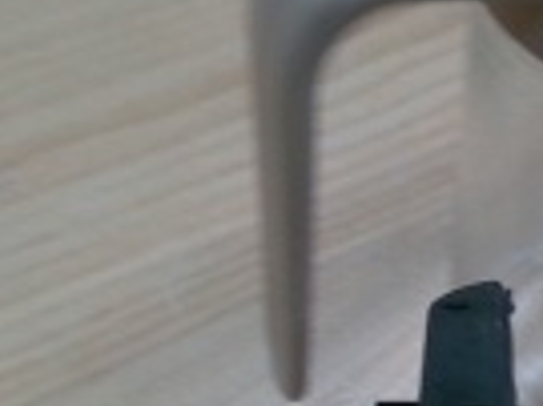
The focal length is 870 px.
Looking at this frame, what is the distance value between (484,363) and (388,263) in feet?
0.320

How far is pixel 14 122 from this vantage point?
0.733 feet

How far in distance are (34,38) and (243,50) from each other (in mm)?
54

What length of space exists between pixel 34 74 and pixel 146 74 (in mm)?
27

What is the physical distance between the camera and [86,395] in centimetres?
16.1

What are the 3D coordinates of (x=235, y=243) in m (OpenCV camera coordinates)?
(-0.007, 0.009, 0.188)

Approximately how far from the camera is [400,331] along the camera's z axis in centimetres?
16.5

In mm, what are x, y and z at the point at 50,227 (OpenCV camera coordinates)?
(-44, 6, 195)

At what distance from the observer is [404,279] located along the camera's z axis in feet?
0.576

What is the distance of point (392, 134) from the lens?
0.211 m

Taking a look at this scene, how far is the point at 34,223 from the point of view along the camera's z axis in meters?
0.196

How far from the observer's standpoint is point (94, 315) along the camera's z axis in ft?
0.575

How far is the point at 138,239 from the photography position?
0.624ft

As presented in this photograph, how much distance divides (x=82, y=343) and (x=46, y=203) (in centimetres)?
4.2

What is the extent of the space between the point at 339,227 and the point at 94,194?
0.176ft

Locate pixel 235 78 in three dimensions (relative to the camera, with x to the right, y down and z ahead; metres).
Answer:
(-0.008, -0.031, 0.232)

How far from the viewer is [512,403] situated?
0.074 meters
